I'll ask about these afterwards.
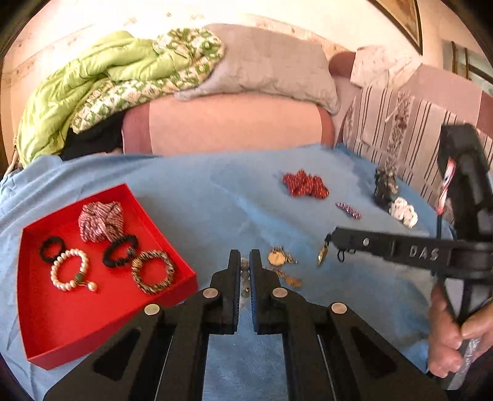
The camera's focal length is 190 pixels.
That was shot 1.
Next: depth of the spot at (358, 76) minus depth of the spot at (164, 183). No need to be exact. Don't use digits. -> Twenty centimetres
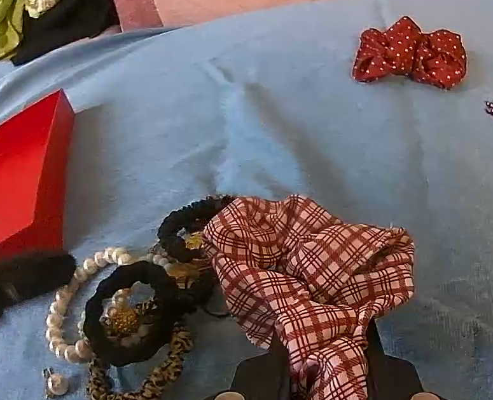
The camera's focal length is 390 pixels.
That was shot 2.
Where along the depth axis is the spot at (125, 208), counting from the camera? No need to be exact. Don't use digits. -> Twenty-seven centimetres
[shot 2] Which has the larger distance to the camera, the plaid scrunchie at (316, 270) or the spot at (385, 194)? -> The spot at (385, 194)
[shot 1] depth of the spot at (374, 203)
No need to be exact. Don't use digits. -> Thirty-nine centimetres
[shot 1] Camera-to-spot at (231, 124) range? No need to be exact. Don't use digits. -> Fifty-six centimetres
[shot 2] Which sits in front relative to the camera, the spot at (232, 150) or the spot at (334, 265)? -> The spot at (334, 265)
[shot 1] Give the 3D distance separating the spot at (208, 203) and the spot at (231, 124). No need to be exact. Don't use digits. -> Thirty-four centimetres
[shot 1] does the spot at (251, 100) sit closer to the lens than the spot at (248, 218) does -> No
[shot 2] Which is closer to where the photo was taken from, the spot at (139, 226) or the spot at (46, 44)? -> The spot at (139, 226)
